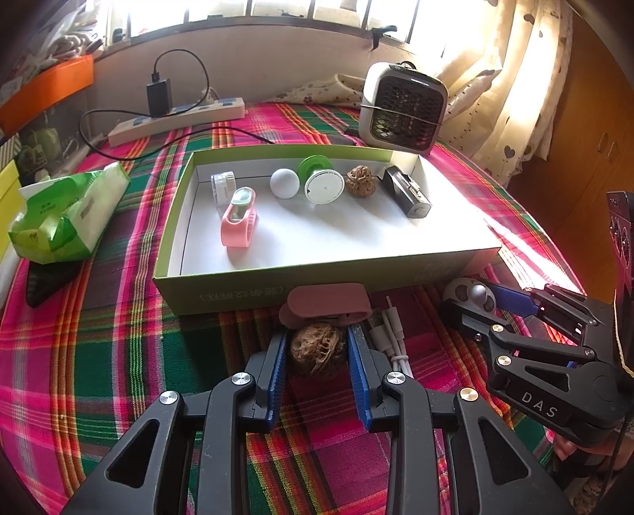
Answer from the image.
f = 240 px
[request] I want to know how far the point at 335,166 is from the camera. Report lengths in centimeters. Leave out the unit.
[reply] 23.1
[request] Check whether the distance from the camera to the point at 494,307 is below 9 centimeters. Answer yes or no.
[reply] No.
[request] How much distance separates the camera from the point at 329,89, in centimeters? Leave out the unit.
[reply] 42.6
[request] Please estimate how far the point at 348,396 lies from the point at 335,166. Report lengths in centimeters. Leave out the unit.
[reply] 20.6
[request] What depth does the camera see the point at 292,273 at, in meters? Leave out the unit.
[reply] 0.118
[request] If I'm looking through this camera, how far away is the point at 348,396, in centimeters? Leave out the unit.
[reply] 11.4
